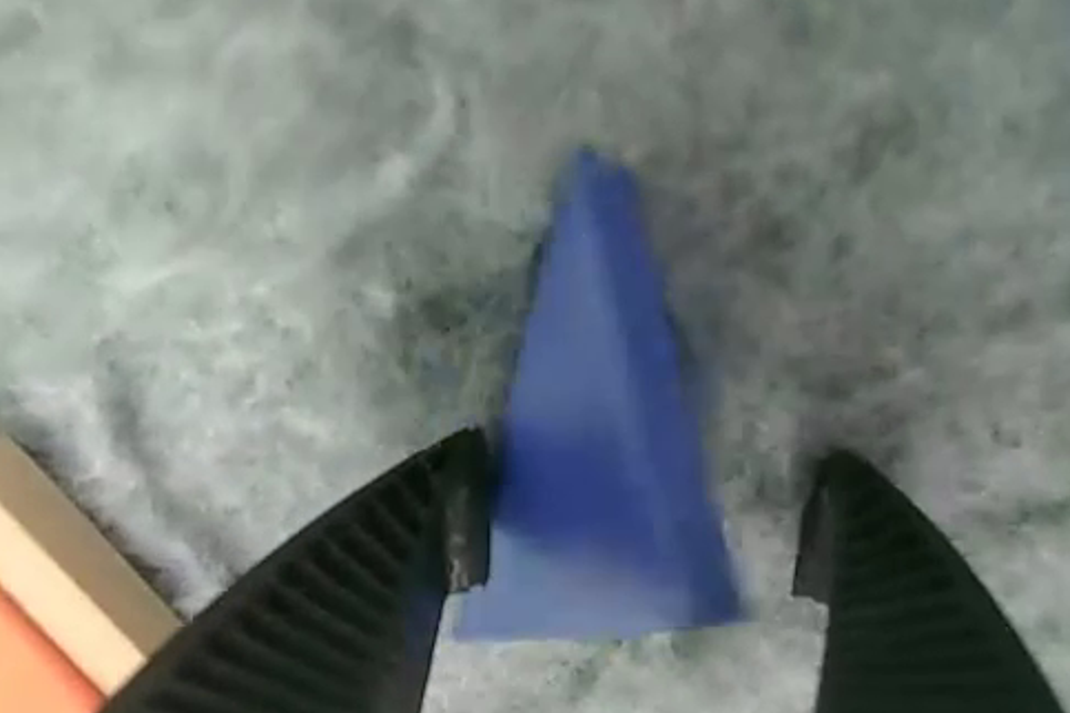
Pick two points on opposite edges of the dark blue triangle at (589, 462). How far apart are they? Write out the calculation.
Real size ≈ 5.5 cm
Opposite edges: (574, 156), (599, 638)
Size in the image = √((599 − 574)² + (638 − 156)²) = 483 px
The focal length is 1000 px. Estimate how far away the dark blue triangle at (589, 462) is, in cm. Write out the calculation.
Depth = focal length × real size / size in the image = 1000 × 5.5 / 483 = 11.4 cm
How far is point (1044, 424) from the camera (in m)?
0.110
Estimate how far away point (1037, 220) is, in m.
0.102
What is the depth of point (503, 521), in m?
0.120
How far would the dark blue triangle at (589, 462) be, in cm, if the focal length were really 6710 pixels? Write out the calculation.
Depth = focal length × real size / size in the image = 6710 × 5.5 / 483 = 76.4 cm
